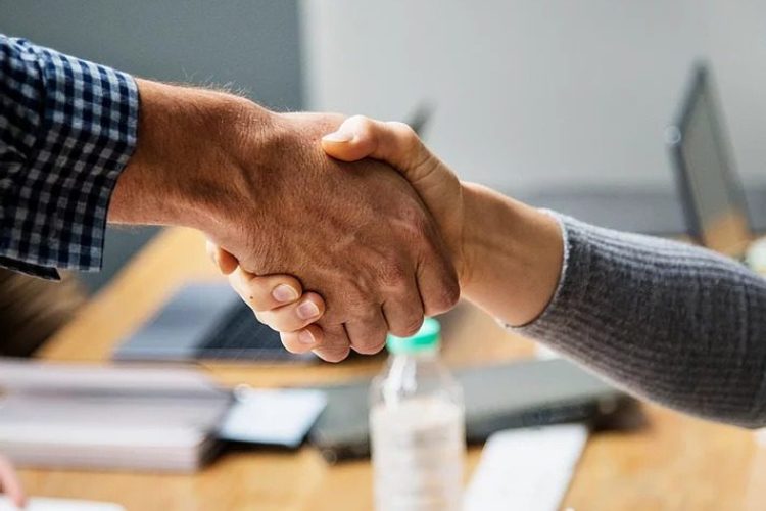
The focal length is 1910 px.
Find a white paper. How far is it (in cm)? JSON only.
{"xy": [273, 416], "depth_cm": 182.1}
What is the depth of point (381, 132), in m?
1.60
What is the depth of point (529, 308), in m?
1.63
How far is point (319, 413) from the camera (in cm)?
181.2
